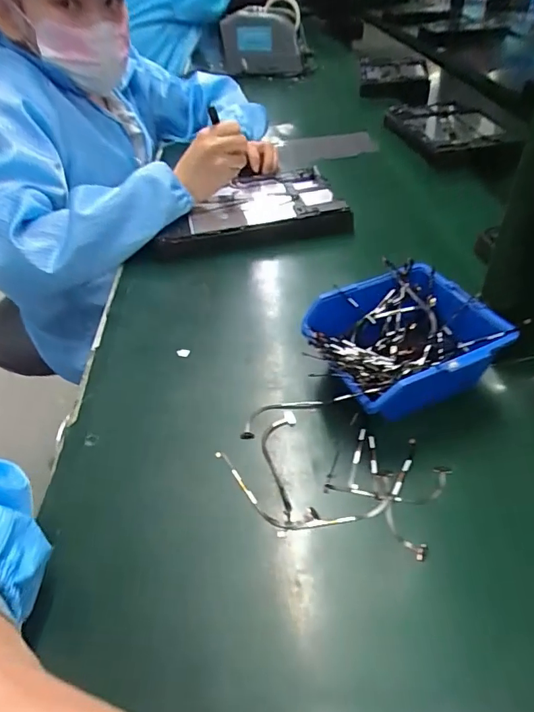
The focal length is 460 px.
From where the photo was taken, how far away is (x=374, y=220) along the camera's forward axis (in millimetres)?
613

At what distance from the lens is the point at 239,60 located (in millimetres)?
1452

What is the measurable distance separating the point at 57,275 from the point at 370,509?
42.8 centimetres

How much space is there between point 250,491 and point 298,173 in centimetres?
49.8

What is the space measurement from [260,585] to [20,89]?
0.64 meters

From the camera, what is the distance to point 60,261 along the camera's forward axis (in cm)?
52.3

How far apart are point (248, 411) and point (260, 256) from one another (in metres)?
0.26

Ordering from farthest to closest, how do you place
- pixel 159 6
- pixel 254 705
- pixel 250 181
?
pixel 159 6 > pixel 250 181 > pixel 254 705

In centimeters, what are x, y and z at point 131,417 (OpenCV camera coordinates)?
(-11.2, 5.1, 37.9)

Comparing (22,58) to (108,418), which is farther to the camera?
(22,58)

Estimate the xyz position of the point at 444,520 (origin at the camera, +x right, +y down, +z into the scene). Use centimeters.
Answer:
(19.6, 18.2, 50.7)

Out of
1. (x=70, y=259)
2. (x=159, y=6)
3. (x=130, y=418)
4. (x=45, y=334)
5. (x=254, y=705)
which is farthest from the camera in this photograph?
(x=159, y=6)

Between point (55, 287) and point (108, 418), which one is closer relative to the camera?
point (108, 418)

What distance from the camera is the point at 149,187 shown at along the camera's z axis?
0.55 m

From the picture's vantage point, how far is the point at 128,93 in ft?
2.60

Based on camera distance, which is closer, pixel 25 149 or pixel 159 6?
pixel 25 149

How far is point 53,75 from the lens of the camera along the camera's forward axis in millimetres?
653

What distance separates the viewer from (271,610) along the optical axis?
0.27 m

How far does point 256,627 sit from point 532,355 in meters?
0.30

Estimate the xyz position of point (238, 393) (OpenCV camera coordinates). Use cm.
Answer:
(-2.4, 3.2, 38.9)

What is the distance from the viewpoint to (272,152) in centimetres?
63.8

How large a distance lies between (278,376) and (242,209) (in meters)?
0.30

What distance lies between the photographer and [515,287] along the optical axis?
357 mm
